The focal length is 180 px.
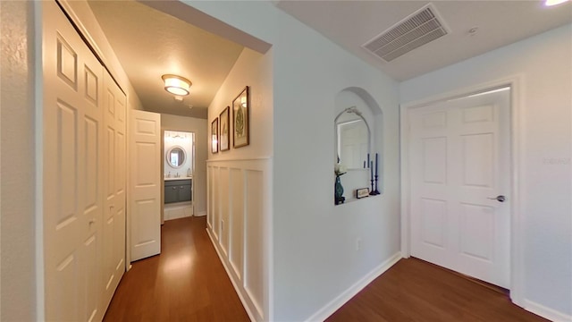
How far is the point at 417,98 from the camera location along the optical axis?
93.1 inches

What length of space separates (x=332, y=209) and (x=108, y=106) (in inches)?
87.5

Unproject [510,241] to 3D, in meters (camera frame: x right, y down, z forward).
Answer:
(2.18, 0.78, 1.77)

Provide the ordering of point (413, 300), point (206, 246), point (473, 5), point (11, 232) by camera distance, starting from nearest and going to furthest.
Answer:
point (11, 232), point (473, 5), point (413, 300), point (206, 246)

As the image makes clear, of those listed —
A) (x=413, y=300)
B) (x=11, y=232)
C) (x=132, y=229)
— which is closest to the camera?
(x=11, y=232)

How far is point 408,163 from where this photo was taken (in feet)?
8.20

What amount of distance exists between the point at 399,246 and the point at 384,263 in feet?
1.44

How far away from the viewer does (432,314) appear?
62.3 inches

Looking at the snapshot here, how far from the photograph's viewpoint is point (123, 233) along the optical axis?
217 centimetres

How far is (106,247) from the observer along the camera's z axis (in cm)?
163

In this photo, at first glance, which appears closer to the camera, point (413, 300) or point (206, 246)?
point (413, 300)

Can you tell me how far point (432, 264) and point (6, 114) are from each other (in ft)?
11.8

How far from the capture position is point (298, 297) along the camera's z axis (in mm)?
1395

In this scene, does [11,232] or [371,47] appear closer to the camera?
[11,232]

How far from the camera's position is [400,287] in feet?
6.27

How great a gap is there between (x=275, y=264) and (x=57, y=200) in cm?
126

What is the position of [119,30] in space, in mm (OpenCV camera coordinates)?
(-1406, -1097, 1538)

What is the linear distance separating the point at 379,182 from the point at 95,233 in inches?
111

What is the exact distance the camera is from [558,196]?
1.53 metres

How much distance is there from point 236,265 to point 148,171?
5.99 feet

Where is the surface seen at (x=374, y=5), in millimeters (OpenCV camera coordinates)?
(628, -1096, 1288)

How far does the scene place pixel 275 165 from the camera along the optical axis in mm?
1286

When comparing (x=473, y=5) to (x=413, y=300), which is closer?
(x=473, y=5)
